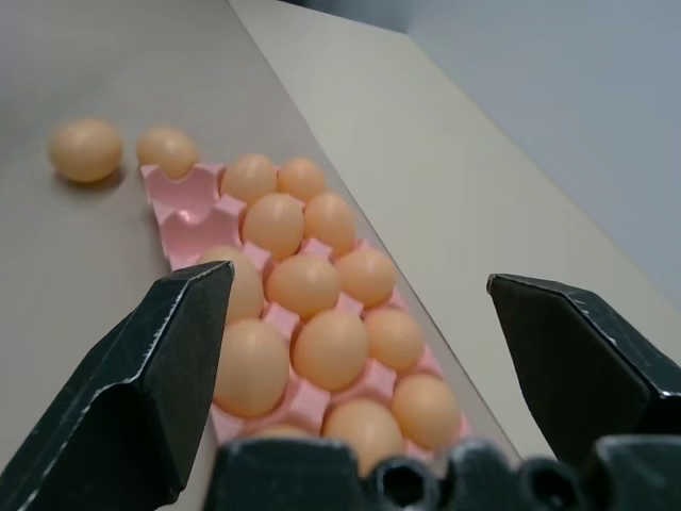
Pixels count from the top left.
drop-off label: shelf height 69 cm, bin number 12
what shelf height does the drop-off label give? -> 69 cm
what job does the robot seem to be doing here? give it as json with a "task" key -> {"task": "putting eggs into a pink tray"}
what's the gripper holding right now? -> nothing, it's open
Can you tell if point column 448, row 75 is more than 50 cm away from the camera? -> Yes.
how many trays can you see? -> there's one pink tray.
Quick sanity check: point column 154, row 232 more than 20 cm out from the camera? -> Yes.
